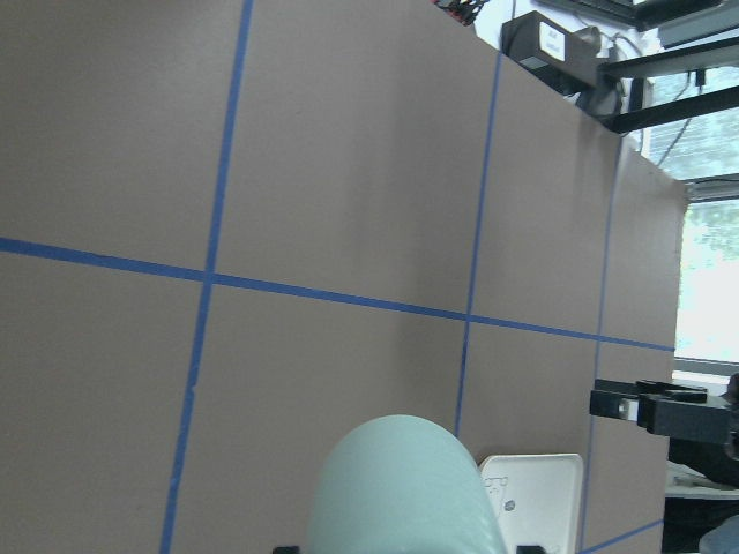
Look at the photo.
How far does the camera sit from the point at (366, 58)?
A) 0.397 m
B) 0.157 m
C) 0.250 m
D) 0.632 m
D
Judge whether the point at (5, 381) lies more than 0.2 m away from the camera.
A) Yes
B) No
A
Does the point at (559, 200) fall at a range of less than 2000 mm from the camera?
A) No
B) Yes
B
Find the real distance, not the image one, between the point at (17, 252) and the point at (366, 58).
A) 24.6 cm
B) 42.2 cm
B
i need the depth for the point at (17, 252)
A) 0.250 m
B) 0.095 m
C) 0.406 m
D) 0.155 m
C
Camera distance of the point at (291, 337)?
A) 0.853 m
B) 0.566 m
B
